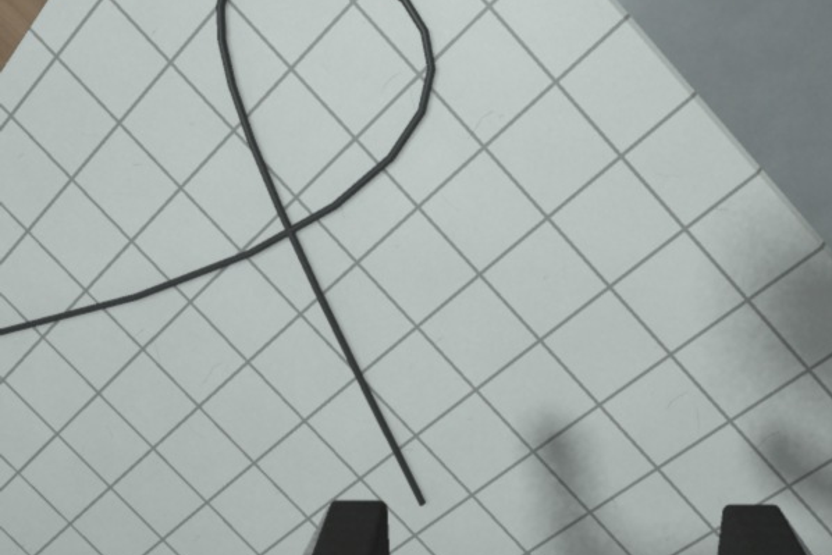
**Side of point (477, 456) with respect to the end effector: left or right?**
left

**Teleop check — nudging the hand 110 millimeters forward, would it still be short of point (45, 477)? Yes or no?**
yes

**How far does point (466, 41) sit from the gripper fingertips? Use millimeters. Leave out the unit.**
149

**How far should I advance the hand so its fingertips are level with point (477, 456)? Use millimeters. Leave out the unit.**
112

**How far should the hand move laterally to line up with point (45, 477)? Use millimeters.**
215 to the left

